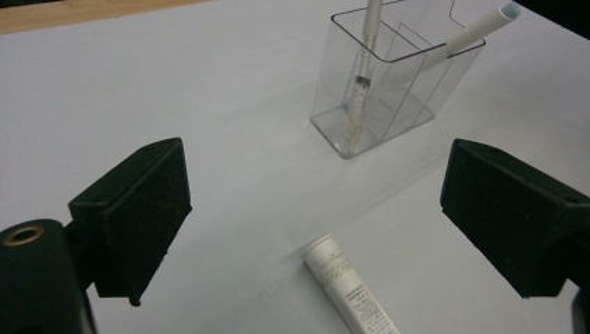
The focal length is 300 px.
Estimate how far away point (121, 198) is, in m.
0.061
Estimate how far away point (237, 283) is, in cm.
19.9
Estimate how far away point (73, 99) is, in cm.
27.9
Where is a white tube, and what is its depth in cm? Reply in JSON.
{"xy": [365, 316], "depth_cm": 17.6}
